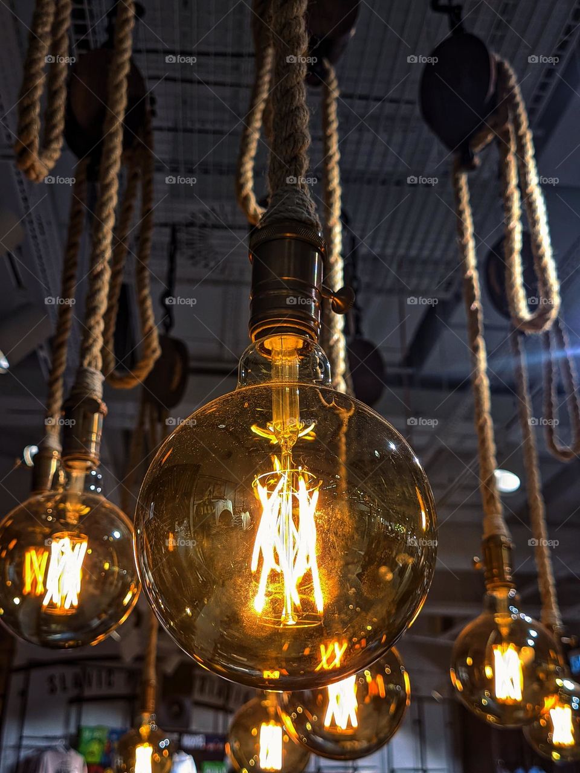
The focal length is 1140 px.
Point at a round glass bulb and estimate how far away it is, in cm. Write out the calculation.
Pixel: (284, 527)
Edges: (281, 336), (290, 688)
Span in pixels = √((290 - 281)² + (688 - 336)²) = 352 px
True span ≈ 23.4 cm
Depth = focal length × true span / span in pixels = 1140 × 23.4 / 352 = 75.8 cm
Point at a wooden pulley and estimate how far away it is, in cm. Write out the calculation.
Pixel: (458, 92)
Edges: (461, 30), (461, 163)
Span in pixels = 163 - 30 = 133 px
True span ≈ 17.6 cm
Depth = focal length × true span / span in pixels = 1140 × 17.6 / 133 = 150.9 cm
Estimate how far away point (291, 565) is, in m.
0.743
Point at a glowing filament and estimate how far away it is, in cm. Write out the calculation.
Pixel: (285, 538)
Edges: (284, 452), (287, 623)
Span in pixels = √((287 - 284)² + (623 - 452)²) = 171 px
True span ≈ 11.3 cm
Depth = focal length × true span / span in pixels = 1140 × 11.3 / 171 = 75.3 cm
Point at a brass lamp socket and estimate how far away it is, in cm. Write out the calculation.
Pixel: (286, 281)
Edges: (283, 331), (289, 220)
Span in pixels = √((289 - 283)² + (331 - 220)²) = 111 px
True span ≈ 7.8 cm
Depth = focal length × true span / span in pixels = 1140 × 7.8 / 111 = 80.1 cm
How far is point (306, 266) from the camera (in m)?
0.809
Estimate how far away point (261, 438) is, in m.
0.767
